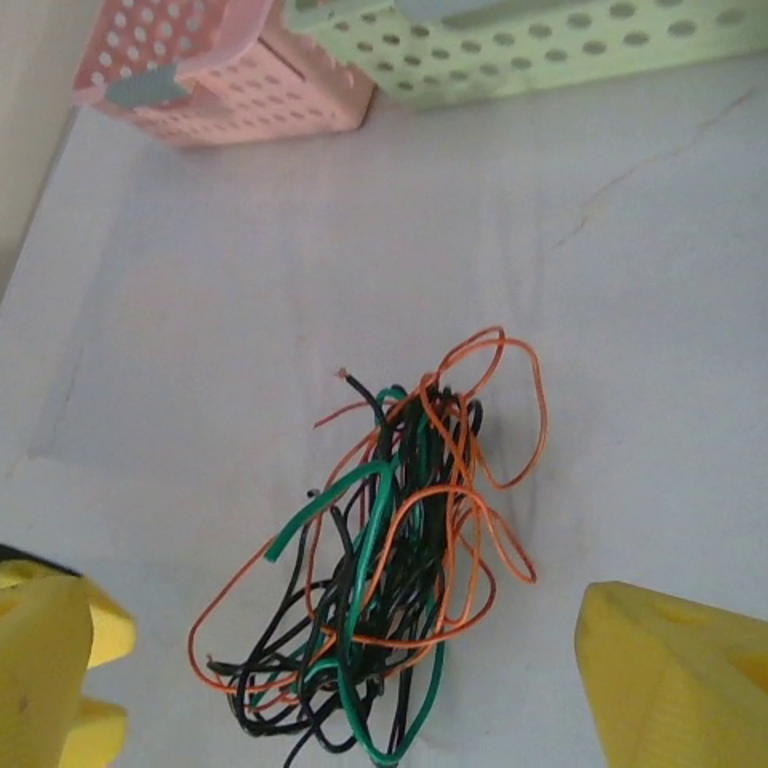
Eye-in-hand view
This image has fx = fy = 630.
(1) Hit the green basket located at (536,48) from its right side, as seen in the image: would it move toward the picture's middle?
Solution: Yes.
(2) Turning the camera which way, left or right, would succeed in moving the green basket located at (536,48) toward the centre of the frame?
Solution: Right.
